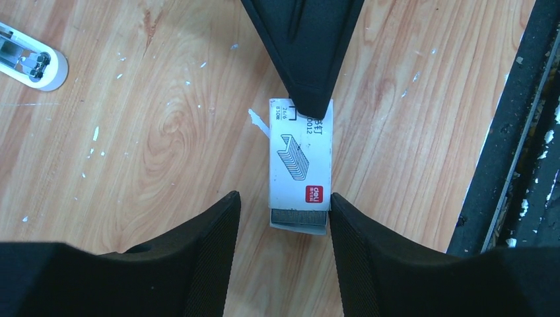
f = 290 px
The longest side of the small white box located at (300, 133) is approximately 57 millimetres.
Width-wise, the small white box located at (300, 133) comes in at 30 millimetres.
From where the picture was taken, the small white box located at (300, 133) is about 138 millimetres away.
